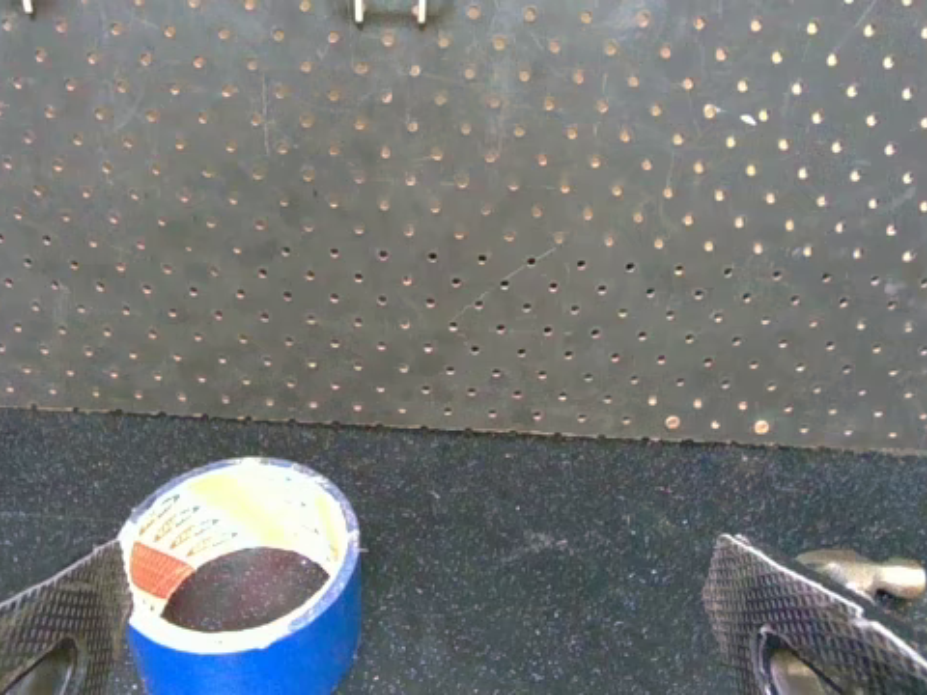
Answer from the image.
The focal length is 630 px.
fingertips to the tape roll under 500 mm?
yes
